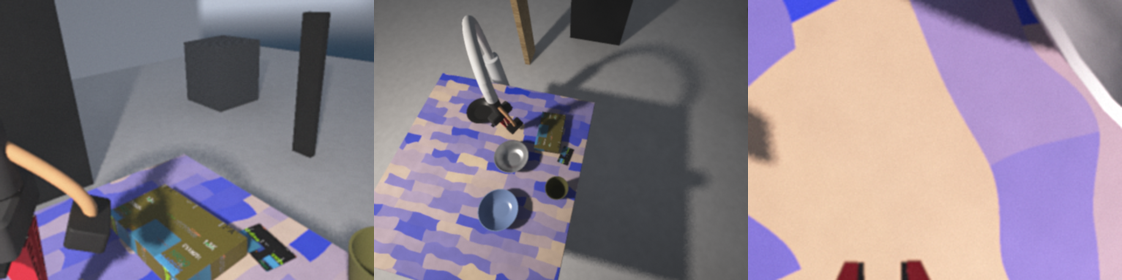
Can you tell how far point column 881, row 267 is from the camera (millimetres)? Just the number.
149

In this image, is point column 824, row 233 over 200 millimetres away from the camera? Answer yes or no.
no

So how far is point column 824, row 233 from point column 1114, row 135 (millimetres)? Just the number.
118

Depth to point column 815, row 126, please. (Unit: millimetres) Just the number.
130

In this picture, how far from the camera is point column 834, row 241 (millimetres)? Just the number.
143

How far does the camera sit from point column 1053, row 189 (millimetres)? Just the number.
149

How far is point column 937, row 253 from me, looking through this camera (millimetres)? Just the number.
150

